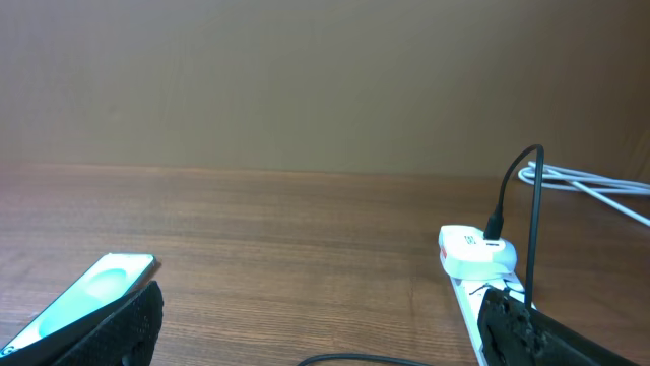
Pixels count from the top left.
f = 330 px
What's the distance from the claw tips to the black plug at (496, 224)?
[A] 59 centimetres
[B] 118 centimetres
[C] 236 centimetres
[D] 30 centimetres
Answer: [D]
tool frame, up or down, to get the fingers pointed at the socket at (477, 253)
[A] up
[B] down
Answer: [B]
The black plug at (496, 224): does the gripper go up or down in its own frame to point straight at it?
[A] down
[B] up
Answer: [A]
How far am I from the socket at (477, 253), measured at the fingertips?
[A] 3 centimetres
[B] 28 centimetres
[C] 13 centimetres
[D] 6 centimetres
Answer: [B]
